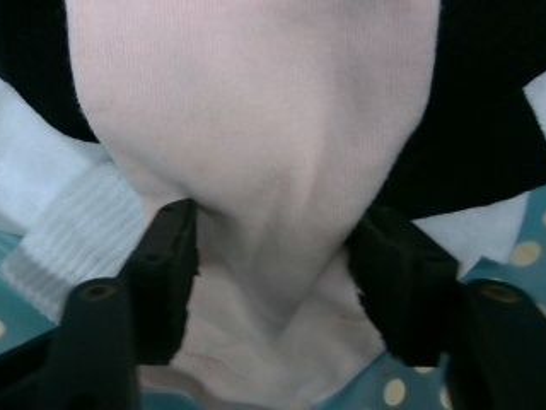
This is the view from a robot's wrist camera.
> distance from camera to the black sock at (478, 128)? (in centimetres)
Approximately 8.8 cm.
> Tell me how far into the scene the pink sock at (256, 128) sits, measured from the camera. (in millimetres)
76 mm from the camera.
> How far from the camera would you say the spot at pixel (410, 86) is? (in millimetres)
Approximately 79 mm.
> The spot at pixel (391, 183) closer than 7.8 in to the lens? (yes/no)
Yes
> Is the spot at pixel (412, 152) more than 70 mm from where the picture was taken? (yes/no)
Yes
